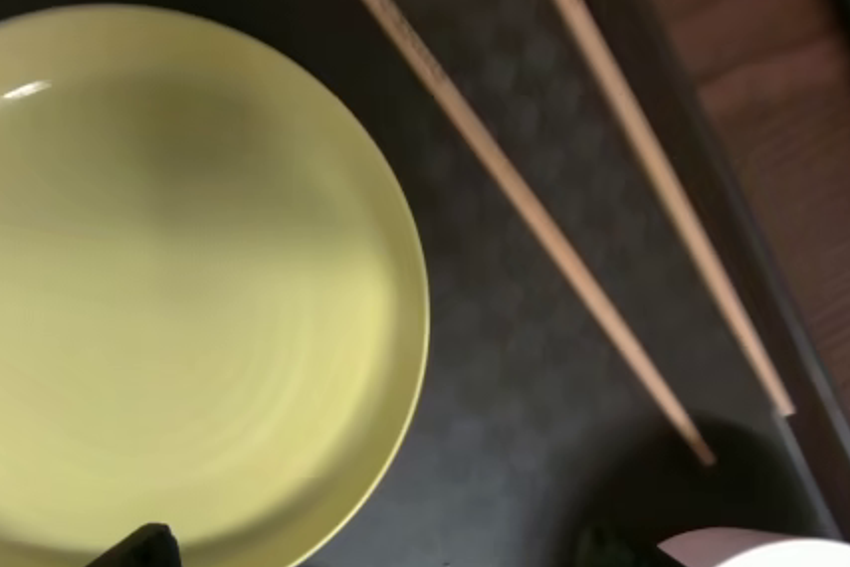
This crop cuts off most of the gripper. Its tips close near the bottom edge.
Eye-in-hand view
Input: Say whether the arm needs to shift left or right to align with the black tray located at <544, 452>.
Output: right
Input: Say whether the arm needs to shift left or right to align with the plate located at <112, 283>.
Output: left
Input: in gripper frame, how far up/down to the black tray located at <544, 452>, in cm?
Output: down by 7.0
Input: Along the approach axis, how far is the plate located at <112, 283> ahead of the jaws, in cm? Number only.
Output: 12.4
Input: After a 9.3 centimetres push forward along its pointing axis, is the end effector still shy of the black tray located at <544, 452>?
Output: Yes.
